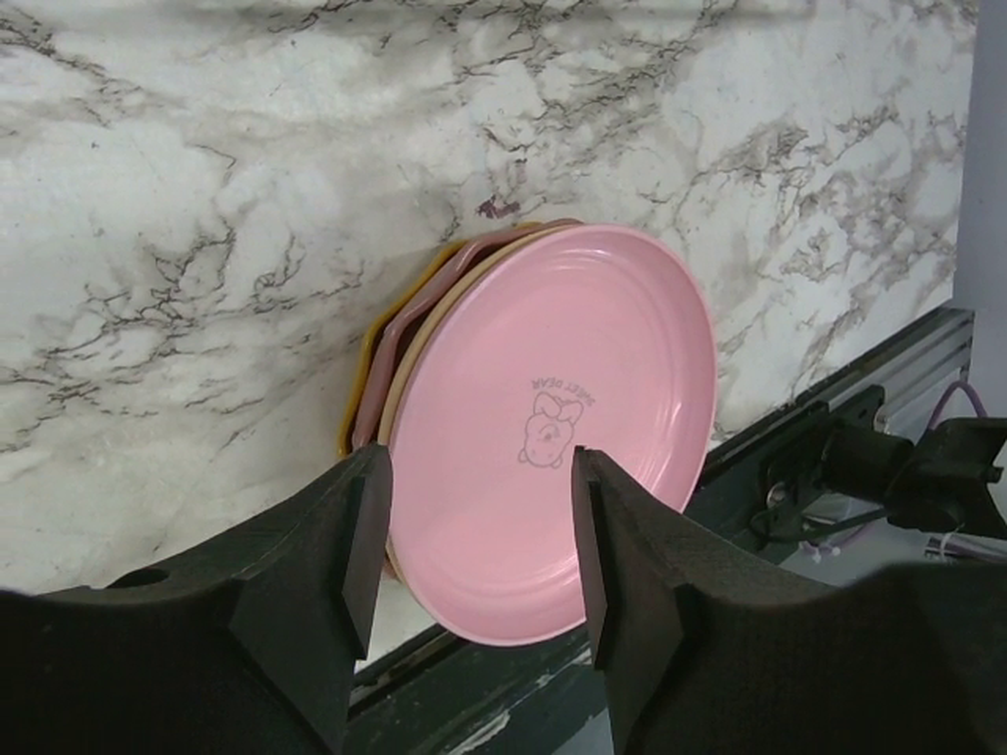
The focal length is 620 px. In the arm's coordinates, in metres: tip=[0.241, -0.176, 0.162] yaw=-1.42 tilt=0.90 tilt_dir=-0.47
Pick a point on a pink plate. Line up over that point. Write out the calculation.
Pink plate: at (578, 345)
Where the gripper would land: (290, 376)
Gap right in the image: about 0.121 m
Gap up in the image: about 0.010 m
Image right, in the arm's axes = (cos(yaw), sin(yaw)) = (cos(-1.42), sin(-1.42)) = (0.150, -0.989)
Image up, in the arm's axes = (-sin(yaw), cos(yaw)) = (0.989, 0.150)
Move = gap right * image right + gap up * image up = 0.121 * (0.150, -0.989) + 0.010 * (0.989, 0.150) = (0.028, -0.118) m
Target = tip + move = (0.241, -0.176) + (0.028, -0.118) = (0.269, -0.294) m
Length of the move = sqrt(0.028^2 + (-0.118)^2) = 0.121 m
Lined up before the move (within 0.02 m)? 0.121 >= 0.02, so no
